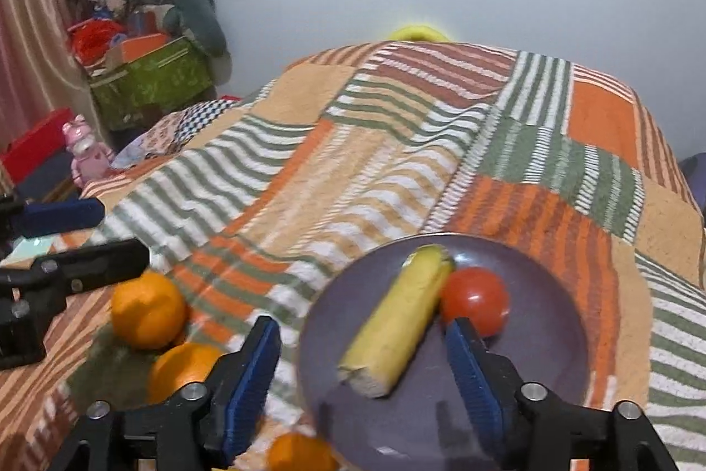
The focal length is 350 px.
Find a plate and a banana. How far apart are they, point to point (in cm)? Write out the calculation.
Plate: pixel (413, 441), depth: about 17.4 cm
Banana: pixel (378, 355), depth: about 18.7 cm
Gap across the image: about 5.5 cm
Depth gap = 18.7 - 17.4 = 1.3 cm
Straight-line distance = sqrt(gap across the image^2 + depth gap^2) = sqrt(5.5^2 + 1.3^2) = 5.7 cm
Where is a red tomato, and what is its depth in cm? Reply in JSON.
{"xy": [474, 293], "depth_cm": 20.0}
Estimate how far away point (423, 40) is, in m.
1.05
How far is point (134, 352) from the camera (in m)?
0.22
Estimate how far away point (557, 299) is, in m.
0.21
